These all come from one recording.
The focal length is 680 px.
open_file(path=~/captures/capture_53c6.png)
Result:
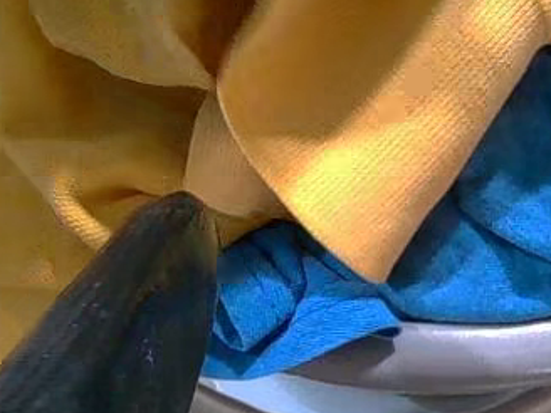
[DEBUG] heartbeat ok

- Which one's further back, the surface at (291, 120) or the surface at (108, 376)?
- the surface at (291, 120)
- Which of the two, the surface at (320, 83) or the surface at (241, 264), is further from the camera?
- the surface at (241, 264)
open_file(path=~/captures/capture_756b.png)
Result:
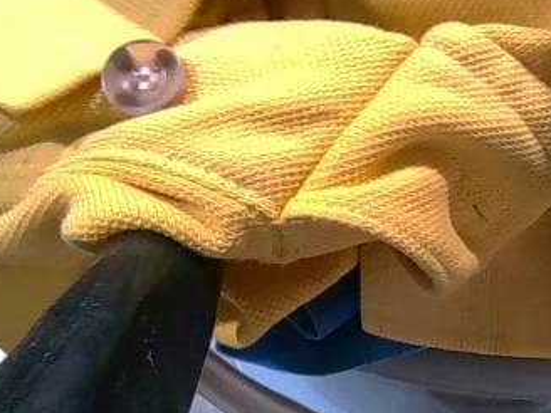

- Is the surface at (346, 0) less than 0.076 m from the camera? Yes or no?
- no
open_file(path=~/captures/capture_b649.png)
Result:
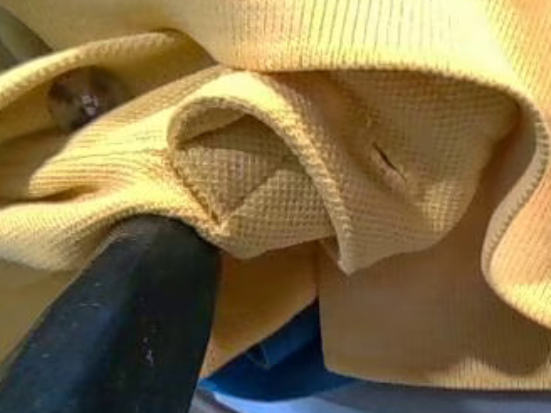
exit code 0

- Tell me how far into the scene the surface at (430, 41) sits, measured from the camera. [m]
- 0.083 m
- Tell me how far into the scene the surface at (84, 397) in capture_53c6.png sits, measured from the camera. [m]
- 0.064 m
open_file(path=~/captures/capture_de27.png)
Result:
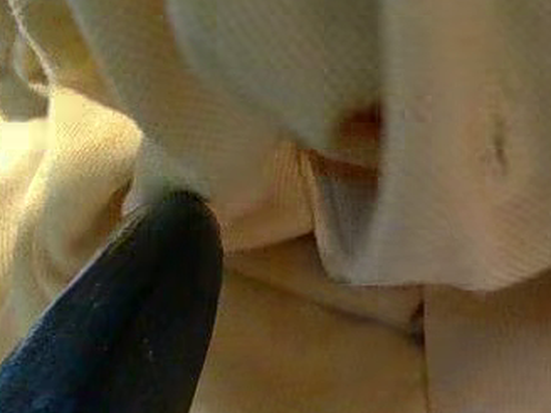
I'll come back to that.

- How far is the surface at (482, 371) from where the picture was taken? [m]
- 0.114 m
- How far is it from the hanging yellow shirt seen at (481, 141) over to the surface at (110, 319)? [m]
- 0.043 m
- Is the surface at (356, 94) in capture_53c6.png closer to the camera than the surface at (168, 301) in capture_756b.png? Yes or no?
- no
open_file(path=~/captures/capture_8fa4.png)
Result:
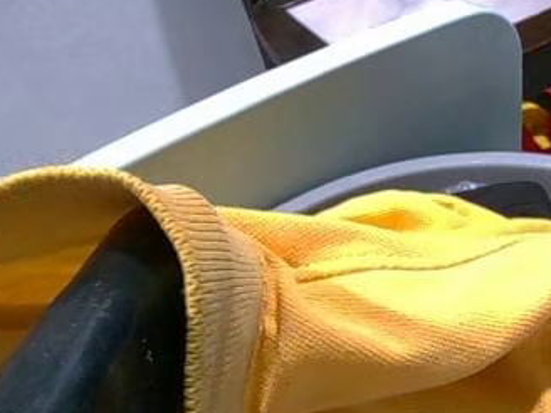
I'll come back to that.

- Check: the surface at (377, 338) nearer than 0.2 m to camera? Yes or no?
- yes
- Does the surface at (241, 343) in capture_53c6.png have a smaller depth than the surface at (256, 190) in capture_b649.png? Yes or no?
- no
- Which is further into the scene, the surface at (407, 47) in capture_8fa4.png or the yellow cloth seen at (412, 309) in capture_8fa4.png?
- the surface at (407, 47) in capture_8fa4.png
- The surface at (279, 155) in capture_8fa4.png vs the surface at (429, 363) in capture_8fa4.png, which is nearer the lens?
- the surface at (429, 363) in capture_8fa4.png
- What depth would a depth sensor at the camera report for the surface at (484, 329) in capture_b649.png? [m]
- 0.124 m
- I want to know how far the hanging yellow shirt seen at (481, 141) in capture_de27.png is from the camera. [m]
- 0.069 m
